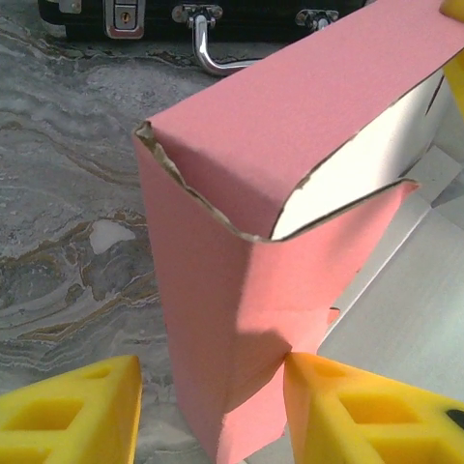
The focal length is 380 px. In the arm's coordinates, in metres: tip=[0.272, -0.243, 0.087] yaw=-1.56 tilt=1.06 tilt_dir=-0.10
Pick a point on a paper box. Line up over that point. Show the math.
Paper box: at (274, 188)
Going straight down, the gripper lands at: (210, 375)
Error right in the picture ≈ -0.001 m
Error up in the picture ≈ 0.012 m
Picture right, in the arm's axes = (cos(yaw), sin(yaw)) = (cos(-1.56), sin(-1.56)) = (0.011, -1.000)
Picture up, in the arm's axes = (-sin(yaw), cos(yaw)) = (1.000, 0.011)
Move = error right × picture right + error up × picture up = -0.001 × (0.011, -1.000) + 0.012 × (1.000, 0.011) = (0.012, 0.001) m
Target = tip + move = (0.272, -0.243) + (0.012, 0.001) = (0.284, -0.242) m
Distance to move = √(0.012² + 0.001²) = 0.012 m
Lined up to begin with (within 0.02 m)? 0.012 < 0.02, so yes
